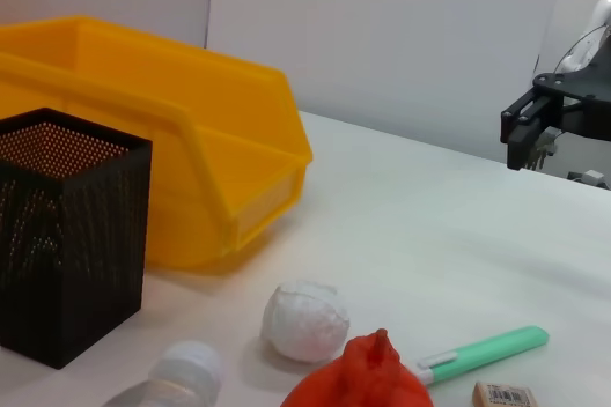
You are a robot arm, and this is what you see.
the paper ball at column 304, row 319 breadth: 4.8 cm
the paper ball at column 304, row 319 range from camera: 39.5 cm
